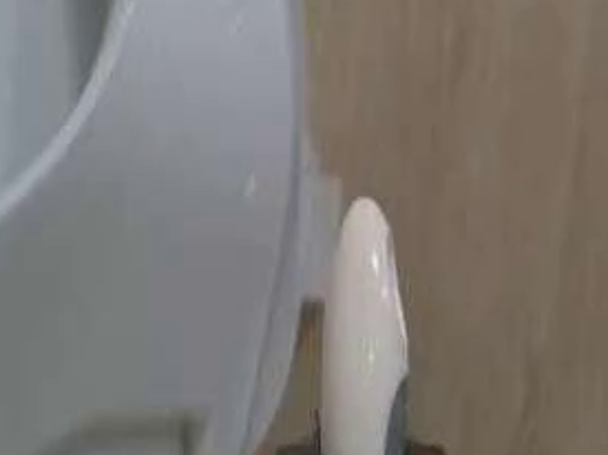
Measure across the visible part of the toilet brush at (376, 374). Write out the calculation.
Real span: about 2.3 cm
Edges: (321, 371), (407, 376)
Span in the image = sqrt((407 - 321)^2 + (376 - 371)^2) = 86 px
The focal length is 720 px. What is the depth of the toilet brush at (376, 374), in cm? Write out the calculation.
Distance from the camera = focal length * real span / span in the image = 720 * 2.3 / 86 = 19.3 cm
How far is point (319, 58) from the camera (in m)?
0.704
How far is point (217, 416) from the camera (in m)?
0.295
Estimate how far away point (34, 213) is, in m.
0.229
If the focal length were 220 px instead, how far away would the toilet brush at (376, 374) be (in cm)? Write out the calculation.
Distance from the camera = focal length * real span / span in the image = 220 * 2.3 / 86 = 5.9 cm
